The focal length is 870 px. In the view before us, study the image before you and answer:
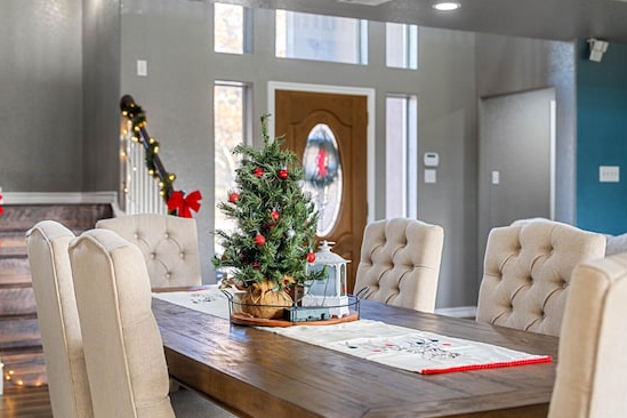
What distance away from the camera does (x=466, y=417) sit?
1627mm

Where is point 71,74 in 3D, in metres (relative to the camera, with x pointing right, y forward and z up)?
(-2.36, 8.45, 1.31)

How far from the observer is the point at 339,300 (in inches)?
110

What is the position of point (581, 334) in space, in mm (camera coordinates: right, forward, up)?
(405, 1313, -189)

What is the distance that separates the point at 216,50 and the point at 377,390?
5.61 m

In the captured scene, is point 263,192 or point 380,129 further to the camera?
point 380,129

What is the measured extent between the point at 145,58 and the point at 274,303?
441 centimetres

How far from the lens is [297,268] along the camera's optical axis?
8.90 ft

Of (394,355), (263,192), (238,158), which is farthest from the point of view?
(238,158)

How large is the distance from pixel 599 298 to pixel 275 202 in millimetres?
1533

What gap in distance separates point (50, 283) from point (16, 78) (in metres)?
6.26

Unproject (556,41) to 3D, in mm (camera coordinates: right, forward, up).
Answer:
(1959, 6974, 1348)

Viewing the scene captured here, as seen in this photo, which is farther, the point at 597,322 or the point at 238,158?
the point at 238,158

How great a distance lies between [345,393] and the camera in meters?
1.74

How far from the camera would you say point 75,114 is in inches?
332

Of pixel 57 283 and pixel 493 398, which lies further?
pixel 57 283

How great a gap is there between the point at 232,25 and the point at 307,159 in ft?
4.20

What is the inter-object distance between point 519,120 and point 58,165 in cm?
442

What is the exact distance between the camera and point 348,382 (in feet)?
6.08

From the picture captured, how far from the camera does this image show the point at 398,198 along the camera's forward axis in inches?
317

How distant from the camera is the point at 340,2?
17.2 feet

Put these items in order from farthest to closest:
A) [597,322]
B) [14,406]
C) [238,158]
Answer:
[238,158], [14,406], [597,322]

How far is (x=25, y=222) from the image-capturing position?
6.98 m
